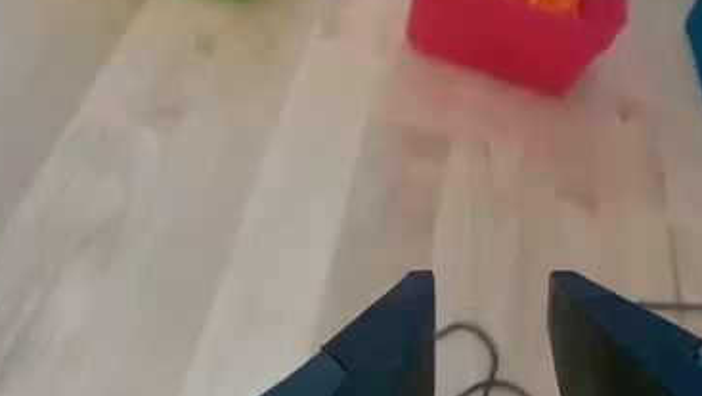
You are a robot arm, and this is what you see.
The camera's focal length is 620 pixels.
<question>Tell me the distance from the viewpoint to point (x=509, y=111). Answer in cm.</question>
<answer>Around 37.6 cm.</answer>
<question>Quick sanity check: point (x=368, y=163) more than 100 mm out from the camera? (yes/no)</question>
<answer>yes</answer>
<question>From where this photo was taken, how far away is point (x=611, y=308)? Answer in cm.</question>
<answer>Close to 8.4 cm.</answer>
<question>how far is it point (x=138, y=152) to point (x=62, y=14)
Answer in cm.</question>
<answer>About 10.1 cm, straight-line.</answer>
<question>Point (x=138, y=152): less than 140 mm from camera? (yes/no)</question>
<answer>no</answer>
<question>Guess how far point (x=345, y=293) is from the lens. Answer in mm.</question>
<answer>Estimated at 296 mm.</answer>
